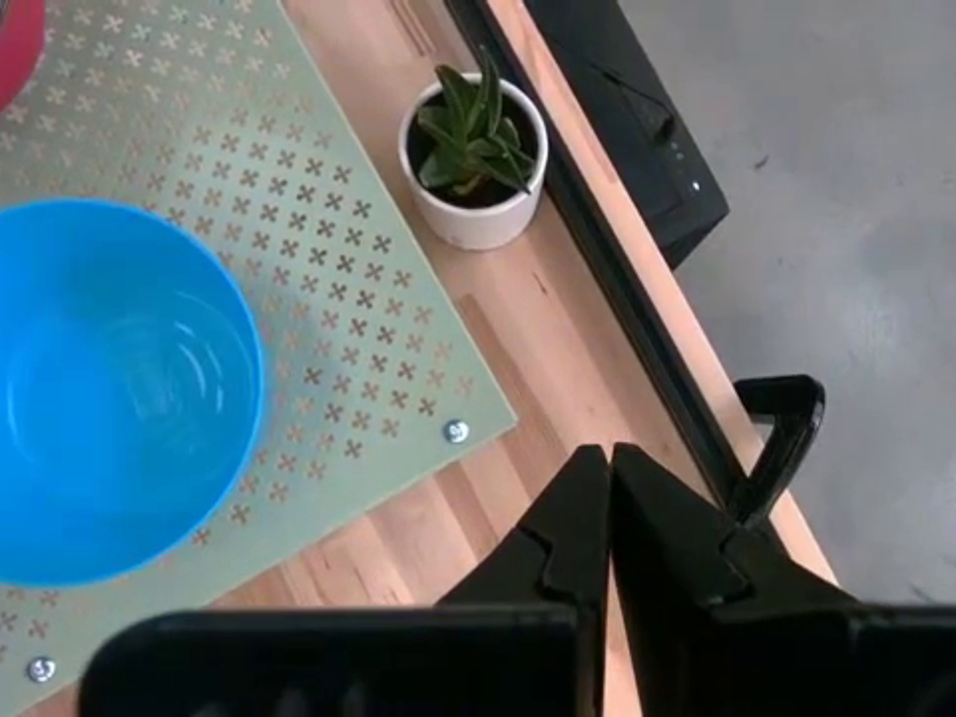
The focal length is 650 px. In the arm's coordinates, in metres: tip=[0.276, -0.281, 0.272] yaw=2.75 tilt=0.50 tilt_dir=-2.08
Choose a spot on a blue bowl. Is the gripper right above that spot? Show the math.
Blue bowl: pixel (86, 371)
Where the gripper would land: (555, 459)
Offset right in the picture ≈ -0.175 m
Offset up in the picture ≈ 0.031 m
Picture right, in the arm's axes = (cos(yaw), sin(yaw)) = (cos(2.75), sin(2.75)) = (-0.924, 0.382)
Picture up, in the arm's axes = (-sin(yaw), cos(yaw)) = (-0.382, -0.924)
Move = offset right · picture right + offset up · picture up = -0.175 · (-0.924, 0.382) + 0.031 · (-0.382, -0.924) = (0.150, -0.095) m
Goal = tip + move = (0.276, -0.281) + (0.150, -0.095) = (0.426, -0.376) m
Length of the move = √(0.150² + (-0.095)²) = 0.178 m
Lined up (within 0.02 m)? 0.178 ≥ 0.02, so no
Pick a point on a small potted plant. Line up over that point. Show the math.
Small potted plant: pixel (471, 136)
Where the gripper would land: (555, 459)
Offset right in the picture ≈ -0.039 m
Offset up in the picture ≈ 0.157 m
Picture right, in the arm's axes = (cos(yaw), sin(yaw)) = (cos(2.75), sin(2.75)) = (-0.924, 0.382)
Picture up, in the arm's axes = (-sin(yaw), cos(yaw)) = (-0.382, -0.924)
Move = offset right · picture right + offset up · picture up = -0.039 · (-0.924, 0.382) + 0.157 · (-0.382, -0.924) = (-0.024, -0.160) m
Goal = tip + move = (0.276, -0.281) + (-0.024, -0.160) = (0.252, -0.441) m
Length of the move = √((-0.024)² + (-0.160)²) = 0.162 m
Lined up already (within 0.02 m)? 0.162 ≥ 0.02, so no
